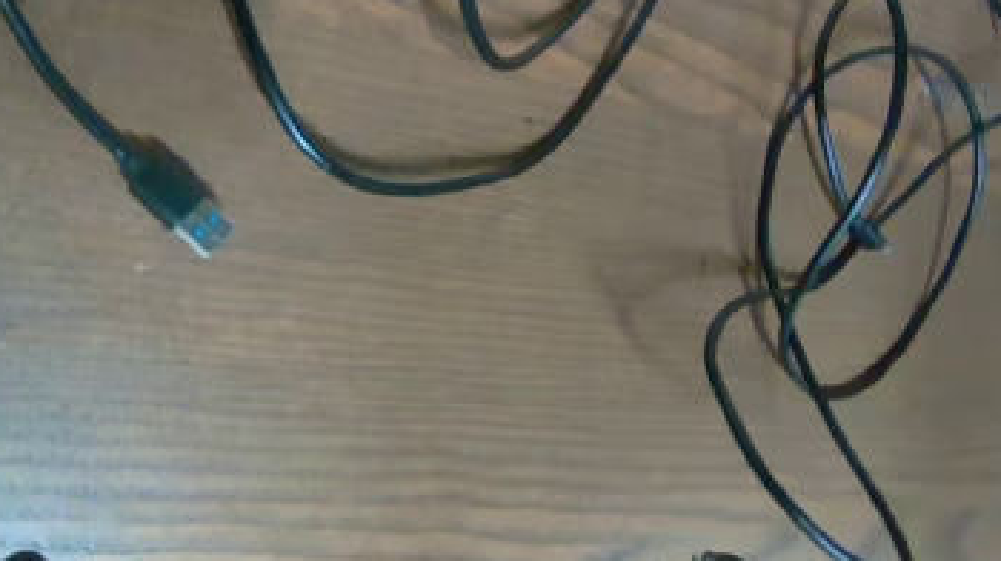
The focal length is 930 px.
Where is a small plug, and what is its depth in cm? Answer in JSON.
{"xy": [173, 190], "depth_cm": 26.6}
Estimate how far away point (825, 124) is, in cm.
43.4
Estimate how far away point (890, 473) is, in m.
0.48
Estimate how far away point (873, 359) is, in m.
0.47
